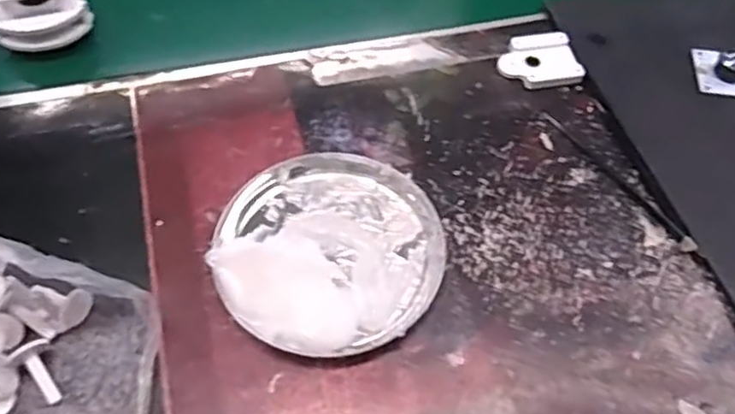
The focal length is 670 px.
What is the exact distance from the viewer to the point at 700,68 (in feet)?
1.553

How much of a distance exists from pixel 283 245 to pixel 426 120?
0.143 m

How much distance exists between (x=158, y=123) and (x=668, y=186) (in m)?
0.329

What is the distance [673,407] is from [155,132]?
34.6cm

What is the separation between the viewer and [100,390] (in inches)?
13.77

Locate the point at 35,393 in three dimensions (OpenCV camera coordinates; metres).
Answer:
(-0.167, 0.094, 0.346)

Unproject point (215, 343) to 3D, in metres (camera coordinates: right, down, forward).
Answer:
(-0.081, 0.073, 0.364)

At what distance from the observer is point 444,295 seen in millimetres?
382

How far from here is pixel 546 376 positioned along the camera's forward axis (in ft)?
1.168

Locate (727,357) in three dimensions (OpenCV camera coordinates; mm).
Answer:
(197, 82, 365)

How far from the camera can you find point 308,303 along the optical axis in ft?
1.181

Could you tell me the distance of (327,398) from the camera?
1.141ft

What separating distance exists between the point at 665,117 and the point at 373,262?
0.228 m

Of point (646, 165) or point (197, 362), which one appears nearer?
point (197, 362)

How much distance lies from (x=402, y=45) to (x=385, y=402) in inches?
10.37

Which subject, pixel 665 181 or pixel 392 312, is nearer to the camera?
pixel 392 312

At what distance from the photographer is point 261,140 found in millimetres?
442

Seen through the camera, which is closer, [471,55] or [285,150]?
[285,150]

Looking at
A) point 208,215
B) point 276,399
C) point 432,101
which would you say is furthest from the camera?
point 432,101

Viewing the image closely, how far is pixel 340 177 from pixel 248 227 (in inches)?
2.62

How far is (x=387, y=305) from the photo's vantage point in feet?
1.237

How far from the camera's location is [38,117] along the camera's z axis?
17.62 inches

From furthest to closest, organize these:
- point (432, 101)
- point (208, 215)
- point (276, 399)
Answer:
point (432, 101) → point (208, 215) → point (276, 399)
